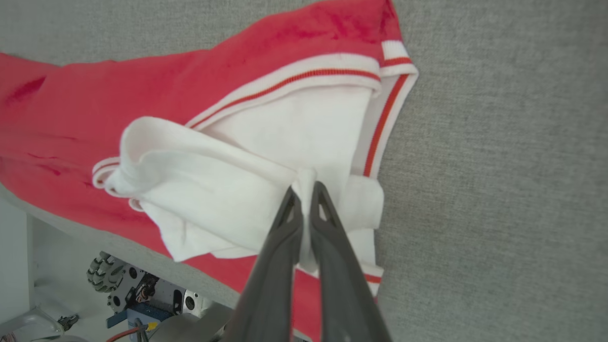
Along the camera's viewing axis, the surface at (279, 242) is 7.3 cm out.
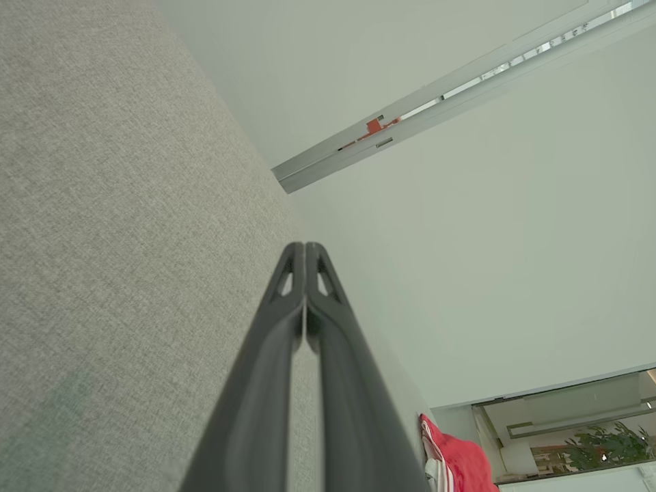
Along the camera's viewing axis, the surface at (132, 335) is 16.6 cm out.
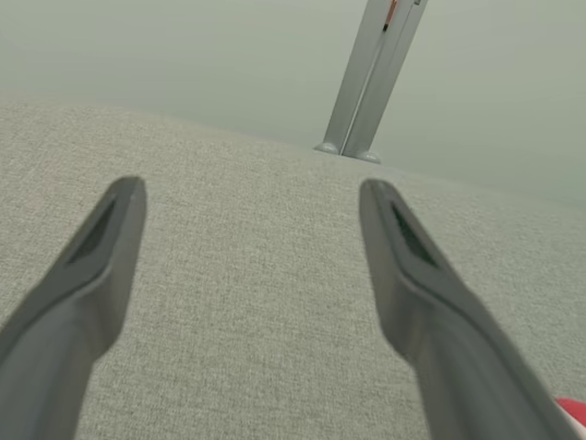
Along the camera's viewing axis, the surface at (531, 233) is 46.3 cm out.
